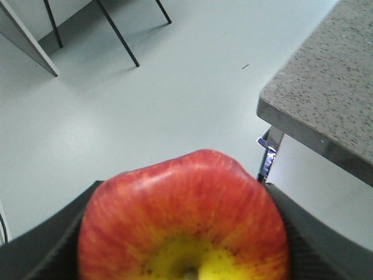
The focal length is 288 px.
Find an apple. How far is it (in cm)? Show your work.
Position in the image: (183, 224)
Edges: (84, 214), (279, 214)
Size in pixels = 279 − 84 = 195 px
True size ≈ 5.8 cm
Distance = focal length × true size / size in pixels = 288 × 5.8 / 195 = 8.6 cm
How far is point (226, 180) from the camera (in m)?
0.09
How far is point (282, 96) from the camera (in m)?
0.33
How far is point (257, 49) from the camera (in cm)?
141.3
